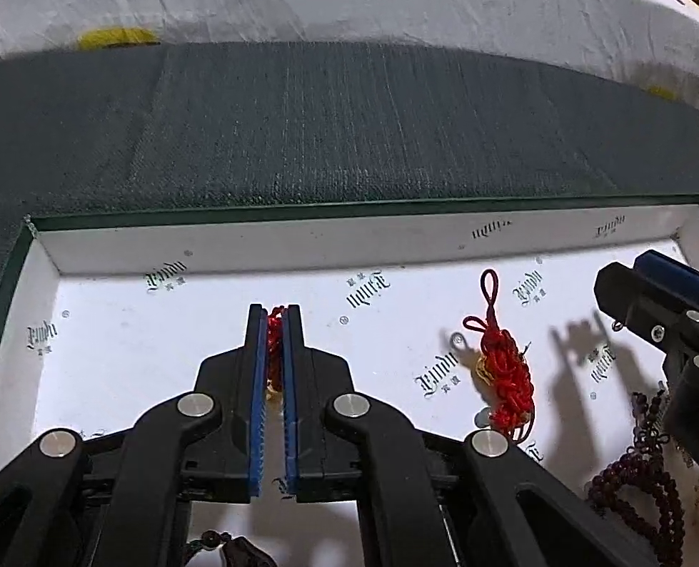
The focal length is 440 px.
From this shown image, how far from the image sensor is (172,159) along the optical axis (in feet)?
0.718

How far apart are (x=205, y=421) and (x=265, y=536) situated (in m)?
0.070

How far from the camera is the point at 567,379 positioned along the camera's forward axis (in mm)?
161

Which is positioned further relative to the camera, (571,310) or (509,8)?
(509,8)

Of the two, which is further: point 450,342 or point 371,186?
point 371,186

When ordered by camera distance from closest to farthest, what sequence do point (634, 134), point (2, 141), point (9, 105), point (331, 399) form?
point (331, 399) < point (2, 141) < point (9, 105) < point (634, 134)

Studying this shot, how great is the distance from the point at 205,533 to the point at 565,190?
0.253 m

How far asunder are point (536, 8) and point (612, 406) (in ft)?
1.083

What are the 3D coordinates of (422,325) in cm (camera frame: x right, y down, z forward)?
(2.8, 1.6, 16.5)

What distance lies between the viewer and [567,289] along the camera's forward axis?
0.182 meters

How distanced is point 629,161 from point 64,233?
1.142ft

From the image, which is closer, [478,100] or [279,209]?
[279,209]

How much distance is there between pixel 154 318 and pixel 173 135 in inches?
5.15

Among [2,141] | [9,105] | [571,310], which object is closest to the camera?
[571,310]

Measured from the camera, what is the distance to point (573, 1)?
0.305 meters

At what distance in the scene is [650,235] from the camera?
200 mm

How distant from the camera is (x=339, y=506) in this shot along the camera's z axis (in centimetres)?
12.7

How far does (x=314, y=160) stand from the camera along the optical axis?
0.753ft

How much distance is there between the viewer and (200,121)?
0.239m

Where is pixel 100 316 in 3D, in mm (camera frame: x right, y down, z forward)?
(-92, 15, 146)

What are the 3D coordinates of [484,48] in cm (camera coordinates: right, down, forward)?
(12.5, -19.6, 33.2)

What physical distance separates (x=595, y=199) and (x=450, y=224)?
0.241ft

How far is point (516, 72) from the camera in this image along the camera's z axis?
316mm
